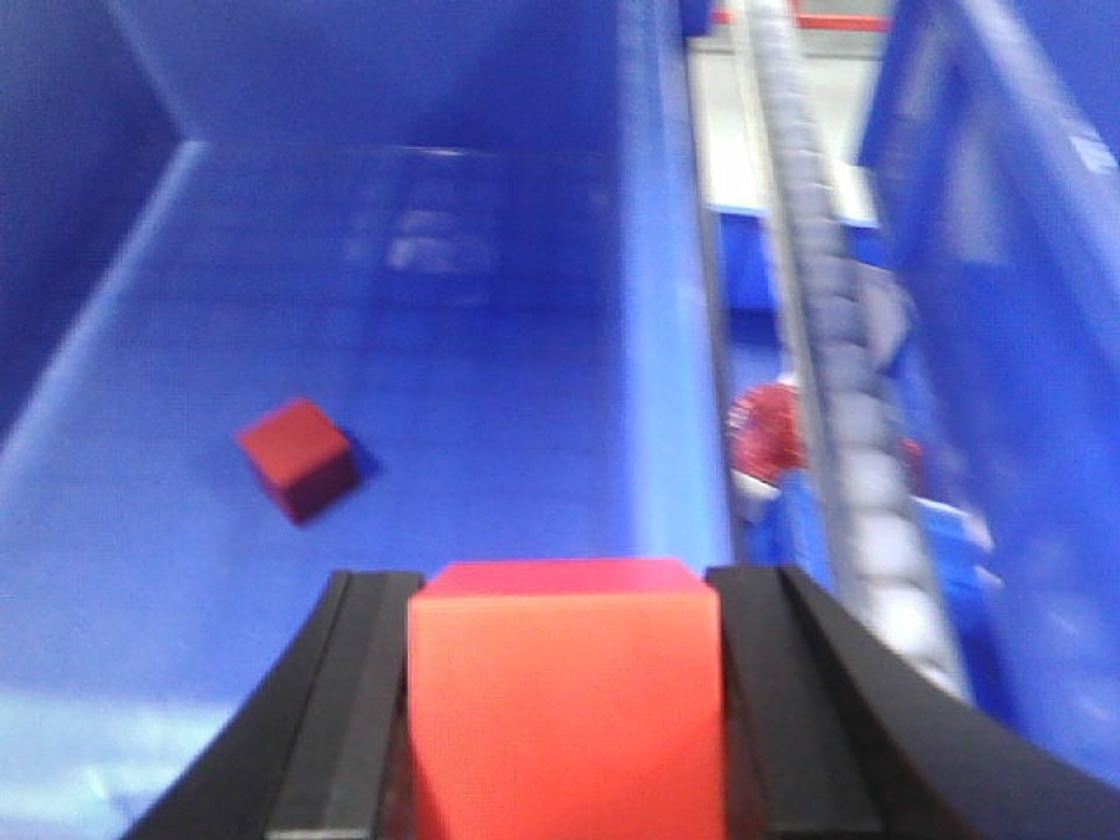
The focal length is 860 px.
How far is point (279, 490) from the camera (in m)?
0.372
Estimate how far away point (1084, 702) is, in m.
0.311
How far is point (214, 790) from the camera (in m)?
0.074
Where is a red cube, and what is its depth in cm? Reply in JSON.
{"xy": [301, 455], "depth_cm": 37.8}
